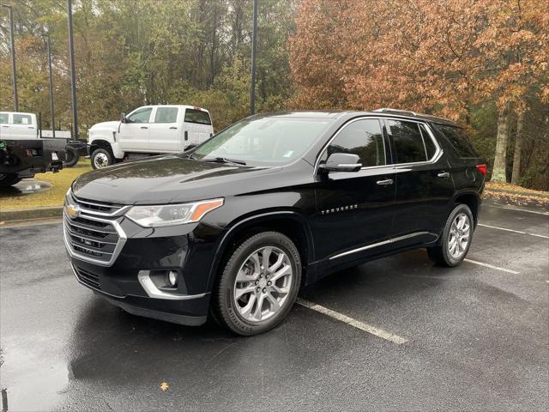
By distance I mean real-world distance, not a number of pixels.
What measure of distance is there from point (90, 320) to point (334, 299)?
2.22m

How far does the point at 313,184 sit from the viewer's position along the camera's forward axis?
3.77 meters

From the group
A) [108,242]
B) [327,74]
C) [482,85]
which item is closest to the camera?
[108,242]

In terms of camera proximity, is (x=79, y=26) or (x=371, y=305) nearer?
(x=371, y=305)

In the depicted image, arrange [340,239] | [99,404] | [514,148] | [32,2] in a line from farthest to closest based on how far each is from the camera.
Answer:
[32,2] → [514,148] → [340,239] → [99,404]

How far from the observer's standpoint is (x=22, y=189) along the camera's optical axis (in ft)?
33.0

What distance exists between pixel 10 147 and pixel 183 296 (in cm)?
689

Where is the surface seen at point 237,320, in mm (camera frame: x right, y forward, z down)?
(-283, 3389, 868)

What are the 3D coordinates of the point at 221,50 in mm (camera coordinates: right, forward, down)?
(-3881, 32906, -11453)

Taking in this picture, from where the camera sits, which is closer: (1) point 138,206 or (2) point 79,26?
(1) point 138,206

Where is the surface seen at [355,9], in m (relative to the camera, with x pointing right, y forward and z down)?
(3.64, 20.06, -8.83)

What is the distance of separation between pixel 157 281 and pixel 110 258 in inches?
14.6

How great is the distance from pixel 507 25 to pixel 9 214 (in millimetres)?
15592

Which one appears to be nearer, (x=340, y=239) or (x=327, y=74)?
(x=340, y=239)

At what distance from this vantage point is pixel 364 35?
20.1m

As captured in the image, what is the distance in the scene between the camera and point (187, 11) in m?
30.3

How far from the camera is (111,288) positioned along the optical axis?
3205 mm

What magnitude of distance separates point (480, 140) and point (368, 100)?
11399 millimetres

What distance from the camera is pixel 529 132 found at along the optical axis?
22984 millimetres

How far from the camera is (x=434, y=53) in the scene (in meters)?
15.0

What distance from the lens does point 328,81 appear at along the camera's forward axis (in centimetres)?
2112

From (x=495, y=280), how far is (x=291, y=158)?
3046 millimetres

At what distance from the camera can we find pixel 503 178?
1748 centimetres
